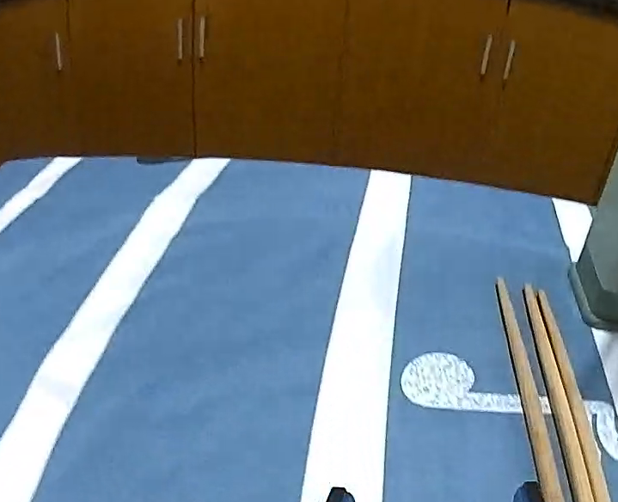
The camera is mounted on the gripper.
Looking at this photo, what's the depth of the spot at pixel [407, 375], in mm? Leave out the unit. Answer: 220
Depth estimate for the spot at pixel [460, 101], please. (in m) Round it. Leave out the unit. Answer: 1.30
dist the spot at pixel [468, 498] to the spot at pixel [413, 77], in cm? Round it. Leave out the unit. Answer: 126
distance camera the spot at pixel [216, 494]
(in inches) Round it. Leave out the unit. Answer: 7
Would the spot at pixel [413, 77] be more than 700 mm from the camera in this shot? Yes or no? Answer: yes
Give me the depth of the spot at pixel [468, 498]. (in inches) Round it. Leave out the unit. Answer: 7
